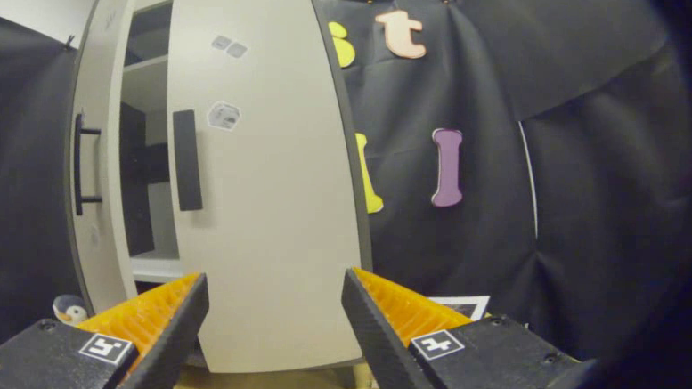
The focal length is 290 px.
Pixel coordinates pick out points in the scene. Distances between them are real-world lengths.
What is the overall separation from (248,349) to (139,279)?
243 millimetres

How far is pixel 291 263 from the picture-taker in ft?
1.221

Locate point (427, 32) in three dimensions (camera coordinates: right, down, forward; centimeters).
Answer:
(37.7, -69.5, 93.8)

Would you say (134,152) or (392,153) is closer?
(134,152)

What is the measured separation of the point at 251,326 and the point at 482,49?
3.978 ft

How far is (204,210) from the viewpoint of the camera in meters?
0.350

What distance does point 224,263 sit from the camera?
1.164 ft

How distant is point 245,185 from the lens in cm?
36.1

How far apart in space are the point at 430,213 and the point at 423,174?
0.150m

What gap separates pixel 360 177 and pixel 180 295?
307 mm

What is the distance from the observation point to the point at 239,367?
357 mm

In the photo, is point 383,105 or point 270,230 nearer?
point 270,230

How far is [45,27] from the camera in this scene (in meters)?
0.563

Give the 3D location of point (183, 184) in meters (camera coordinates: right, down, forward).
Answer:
(-0.207, -0.011, 0.322)

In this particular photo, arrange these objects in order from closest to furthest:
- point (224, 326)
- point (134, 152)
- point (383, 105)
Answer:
1. point (224, 326)
2. point (134, 152)
3. point (383, 105)

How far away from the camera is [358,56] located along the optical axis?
928 millimetres

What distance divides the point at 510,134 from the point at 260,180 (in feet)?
3.113

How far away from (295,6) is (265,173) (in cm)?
32.9

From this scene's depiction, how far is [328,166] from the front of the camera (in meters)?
0.382

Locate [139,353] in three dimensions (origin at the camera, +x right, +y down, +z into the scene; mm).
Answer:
(-61, 64, 62)

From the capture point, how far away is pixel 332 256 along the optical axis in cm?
38.2

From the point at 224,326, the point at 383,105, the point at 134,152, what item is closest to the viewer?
the point at 224,326

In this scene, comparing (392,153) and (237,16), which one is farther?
(392,153)
